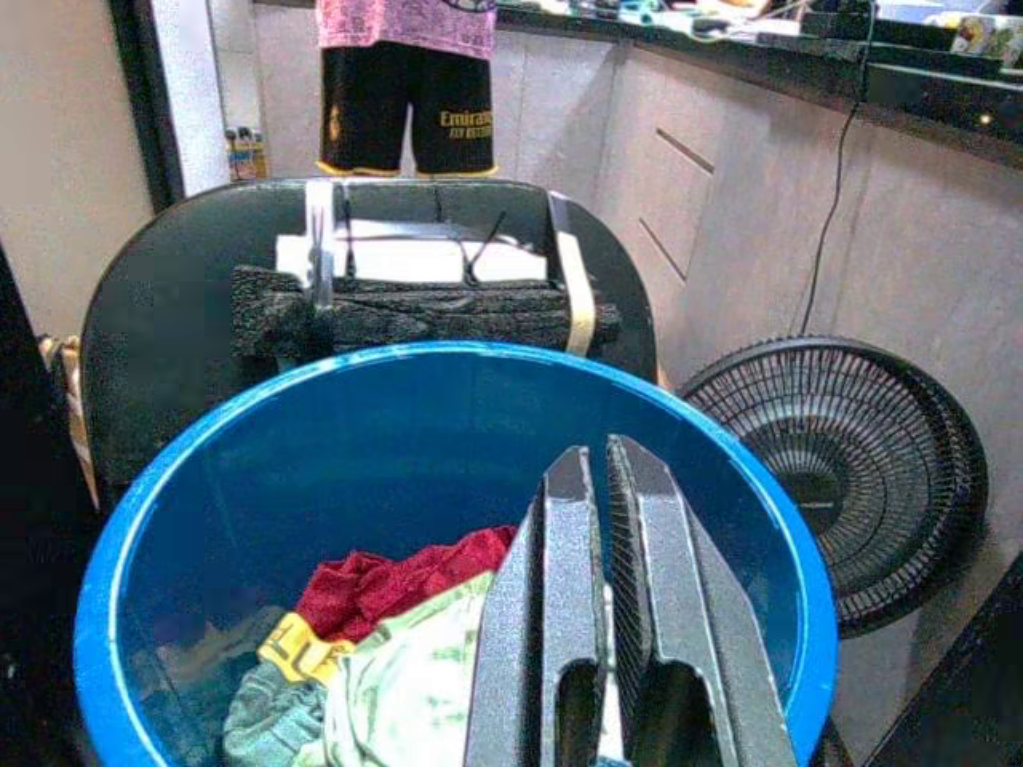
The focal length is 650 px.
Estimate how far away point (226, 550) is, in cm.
34.7
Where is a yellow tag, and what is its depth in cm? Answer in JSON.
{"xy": [293, 647], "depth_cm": 39.0}
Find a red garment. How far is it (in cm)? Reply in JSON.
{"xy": [354, 592], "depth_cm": 41.9}
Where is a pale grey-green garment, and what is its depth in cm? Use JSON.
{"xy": [395, 710], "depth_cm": 32.9}
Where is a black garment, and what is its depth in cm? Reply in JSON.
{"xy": [371, 83], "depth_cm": 113.5}
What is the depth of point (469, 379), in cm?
42.0
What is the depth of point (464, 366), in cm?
41.6
